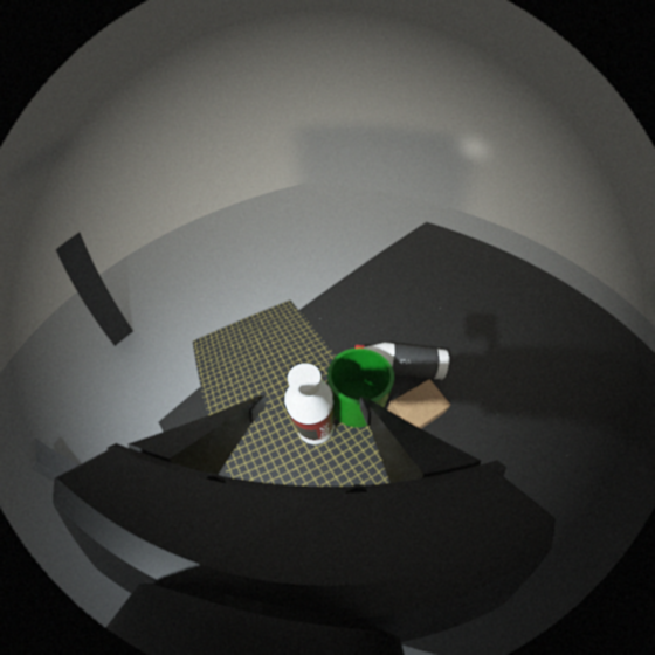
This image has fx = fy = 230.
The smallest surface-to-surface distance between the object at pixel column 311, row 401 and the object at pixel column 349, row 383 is 0.4 cm.
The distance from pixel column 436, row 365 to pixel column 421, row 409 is 7.4 cm.
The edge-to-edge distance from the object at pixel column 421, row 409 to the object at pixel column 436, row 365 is 1.0 cm.
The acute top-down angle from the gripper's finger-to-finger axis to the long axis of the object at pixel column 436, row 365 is 12 deg.
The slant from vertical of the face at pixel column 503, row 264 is 90 deg.
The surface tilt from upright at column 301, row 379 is 90 deg.
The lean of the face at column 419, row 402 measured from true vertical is 90 deg.
